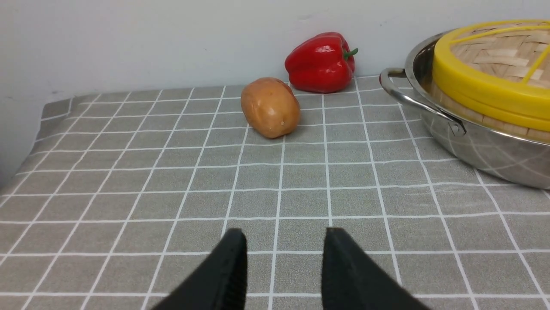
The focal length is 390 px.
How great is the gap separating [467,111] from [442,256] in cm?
12.4

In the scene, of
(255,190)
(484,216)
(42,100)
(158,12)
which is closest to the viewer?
(484,216)

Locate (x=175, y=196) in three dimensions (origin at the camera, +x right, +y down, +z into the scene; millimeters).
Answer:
(-99, 36, 381)

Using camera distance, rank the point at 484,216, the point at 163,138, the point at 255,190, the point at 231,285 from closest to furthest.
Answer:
the point at 231,285 → the point at 484,216 → the point at 255,190 → the point at 163,138

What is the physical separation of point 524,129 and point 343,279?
0.27m

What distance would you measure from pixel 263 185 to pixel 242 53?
0.24 meters

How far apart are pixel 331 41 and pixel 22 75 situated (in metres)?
0.45

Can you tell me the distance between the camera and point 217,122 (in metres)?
0.49

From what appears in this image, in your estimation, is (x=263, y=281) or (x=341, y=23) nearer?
(x=263, y=281)

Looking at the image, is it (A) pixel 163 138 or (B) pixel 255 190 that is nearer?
(B) pixel 255 190

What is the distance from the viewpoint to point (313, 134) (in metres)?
0.45

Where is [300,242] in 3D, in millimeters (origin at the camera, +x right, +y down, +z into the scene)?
(20, 68, 323)

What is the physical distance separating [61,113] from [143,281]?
370 mm

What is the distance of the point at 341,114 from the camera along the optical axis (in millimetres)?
479

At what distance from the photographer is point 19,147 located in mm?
660

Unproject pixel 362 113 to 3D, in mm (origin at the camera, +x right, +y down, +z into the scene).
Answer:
(105, -57, 477)

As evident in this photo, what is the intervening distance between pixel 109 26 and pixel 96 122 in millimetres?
132

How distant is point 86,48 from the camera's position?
0.55 metres

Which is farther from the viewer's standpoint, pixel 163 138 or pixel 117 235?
pixel 163 138

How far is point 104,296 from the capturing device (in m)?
0.29

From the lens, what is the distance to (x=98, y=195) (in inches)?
15.40

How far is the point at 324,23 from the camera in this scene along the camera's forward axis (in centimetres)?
52.1

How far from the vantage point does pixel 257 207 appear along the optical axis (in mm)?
360
